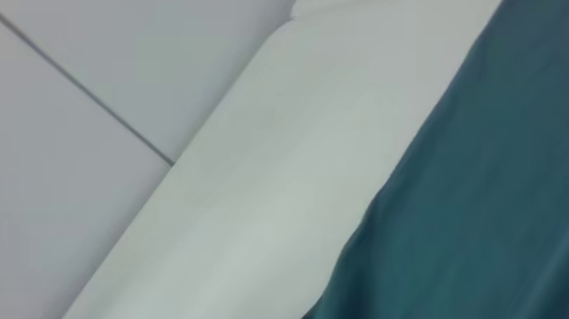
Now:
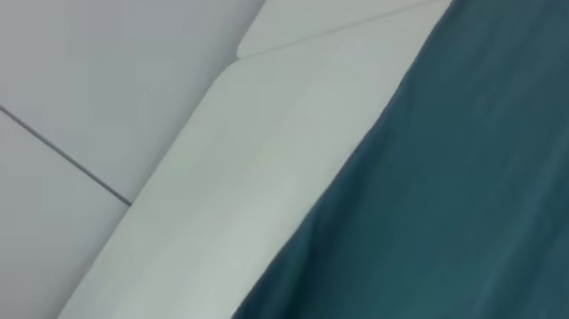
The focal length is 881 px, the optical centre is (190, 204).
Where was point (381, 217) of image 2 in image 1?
[441, 186]
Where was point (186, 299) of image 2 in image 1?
[226, 260]
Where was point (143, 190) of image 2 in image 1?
[187, 149]
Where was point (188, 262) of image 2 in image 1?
[231, 223]
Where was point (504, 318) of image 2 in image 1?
out of view
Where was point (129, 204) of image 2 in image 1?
[171, 163]
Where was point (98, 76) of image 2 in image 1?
[147, 29]
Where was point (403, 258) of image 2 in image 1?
[463, 229]
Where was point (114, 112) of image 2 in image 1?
[161, 67]
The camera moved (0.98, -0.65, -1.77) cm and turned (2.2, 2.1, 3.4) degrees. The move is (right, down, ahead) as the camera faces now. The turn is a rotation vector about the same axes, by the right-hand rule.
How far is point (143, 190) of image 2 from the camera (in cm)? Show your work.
Match in image 1: (187, 149)
Lens distortion: small
Corrected for the turn = (187, 149) rotated by (-2.2, -2.1, -3.4) degrees = (152, 184)
Shift in x = 152 − 143 = 9 px, too small to triangulate
Depth ≈ 94.8 cm
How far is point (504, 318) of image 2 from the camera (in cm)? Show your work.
Match in image 1: out of view, so can't triangulate
Depth ≈ 38.8 cm
